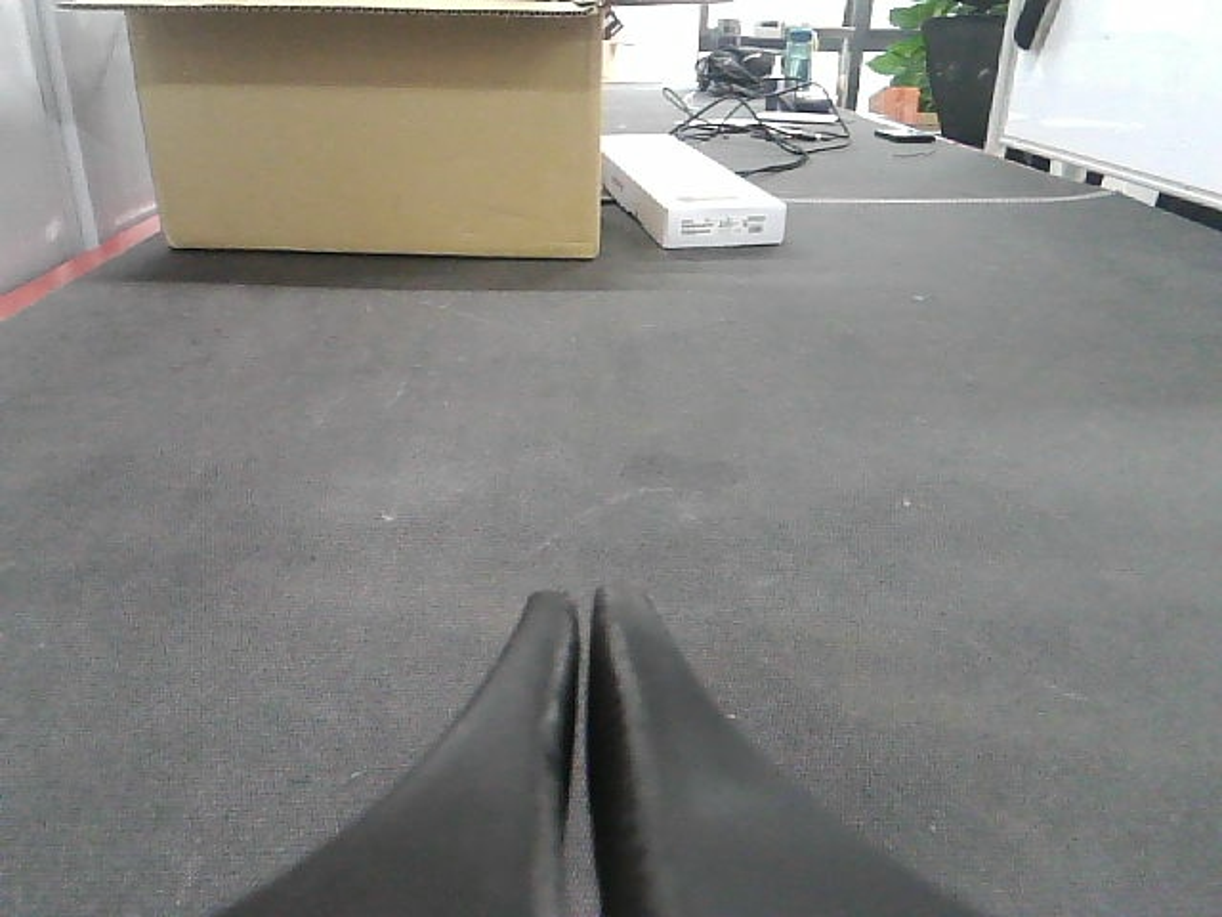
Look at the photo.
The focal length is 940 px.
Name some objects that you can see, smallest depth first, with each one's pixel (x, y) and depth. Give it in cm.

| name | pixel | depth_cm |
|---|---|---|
| cardboard box | [424, 127] | 93.6 |
| white box | [682, 197] | 107.4 |
| whiteboard | [1131, 90] | 139.2 |
| black phone | [896, 134] | 190.7 |
| black cable | [695, 127] | 207.2 |

